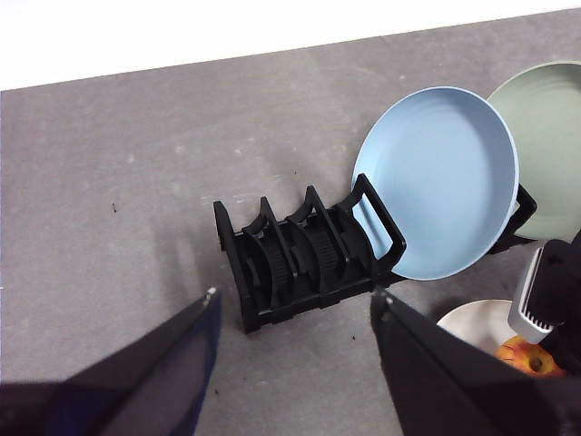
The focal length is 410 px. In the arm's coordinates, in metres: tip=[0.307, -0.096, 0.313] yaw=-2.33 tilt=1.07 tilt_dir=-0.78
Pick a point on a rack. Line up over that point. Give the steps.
Rack: at (300, 255)
Spot straight below the gripper: below the picture
Error right in the picture ≈ 0.015 m
Error up in the picture ≈ 0.220 m
Picture right, in the arm's axes = (cos(yaw), sin(yaw)) = (cos(-2.33), sin(-2.33)) = (-0.688, -0.725)
Picture up, in the arm's axes = (-sin(yaw), cos(yaw)) = (0.725, -0.688)
Move = error right × picture right + error up × picture up = 0.015 × (-0.688, -0.725) + 0.220 × (0.725, -0.688) = (0.149, -0.162) m
New position = tip + move = (0.307, -0.096) + (0.149, -0.162) = (0.456, -0.258) m
Length of the move = √(0.149² + (-0.162)²) = 0.220 m
Already lined up (within 0.02 m)? 0.220 ≥ 0.02, so no
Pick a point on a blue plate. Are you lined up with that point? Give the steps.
Blue plate: at (435, 182)
Spot straight below the gripper: below the picture
Error right in the picture ≈ 0.159 m
Error up in the picture ≈ 0.268 m
Picture right, in the arm's axes = (cos(yaw), sin(yaw)) = (cos(-2.33), sin(-2.33)) = (-0.688, -0.725)
Picture up, in the arm's axes = (-sin(yaw), cos(yaw)) = (0.725, -0.688)
Move = error right × picture right + error up × picture up = 0.159 × (-0.688, -0.725) + 0.268 × (0.725, -0.688) = (0.085, -0.300) m
New position = tip + move = (0.307, -0.096) + (0.085, -0.300) = (0.392, -0.396) m
Length of the move = √(0.085² + (-0.300)²) = 0.312 m
Lined up (within 0.02 m)? 0.312 ≥ 0.02, so no
